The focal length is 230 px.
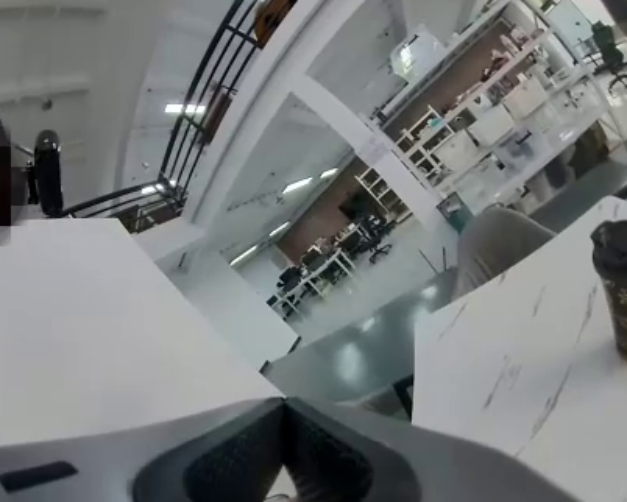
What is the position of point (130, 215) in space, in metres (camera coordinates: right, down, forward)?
(-2.815, -0.634, 3.038)

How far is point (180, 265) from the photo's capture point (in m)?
3.970

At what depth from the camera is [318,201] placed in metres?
5.879

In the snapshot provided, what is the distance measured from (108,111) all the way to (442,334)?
534.2 cm

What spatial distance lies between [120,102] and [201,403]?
15.406 ft

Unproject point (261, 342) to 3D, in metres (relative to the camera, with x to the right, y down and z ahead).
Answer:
(-0.993, 1.762, 4.238)

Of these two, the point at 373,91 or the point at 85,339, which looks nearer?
the point at 85,339

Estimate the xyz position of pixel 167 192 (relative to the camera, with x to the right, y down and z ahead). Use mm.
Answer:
(-2489, -1087, 3619)

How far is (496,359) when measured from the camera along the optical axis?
1.310 ft

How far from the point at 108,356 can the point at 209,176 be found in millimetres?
2644

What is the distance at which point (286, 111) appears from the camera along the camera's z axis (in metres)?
2.477

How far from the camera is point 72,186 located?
3.930m

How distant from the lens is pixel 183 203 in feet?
11.961

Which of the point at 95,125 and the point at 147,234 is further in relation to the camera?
the point at 95,125

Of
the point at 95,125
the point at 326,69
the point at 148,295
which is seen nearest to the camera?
the point at 148,295

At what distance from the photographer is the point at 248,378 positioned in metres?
1.031

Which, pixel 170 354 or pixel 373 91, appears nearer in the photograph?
pixel 170 354

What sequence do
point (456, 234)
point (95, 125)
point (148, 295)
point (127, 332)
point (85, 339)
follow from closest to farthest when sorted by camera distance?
1. point (85, 339)
2. point (127, 332)
3. point (148, 295)
4. point (456, 234)
5. point (95, 125)

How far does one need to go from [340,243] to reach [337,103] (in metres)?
4.017

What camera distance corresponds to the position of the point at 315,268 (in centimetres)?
586.7

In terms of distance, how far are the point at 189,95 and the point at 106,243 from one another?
8.922 feet

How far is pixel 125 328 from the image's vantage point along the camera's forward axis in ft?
2.522

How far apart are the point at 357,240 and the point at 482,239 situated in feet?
16.857
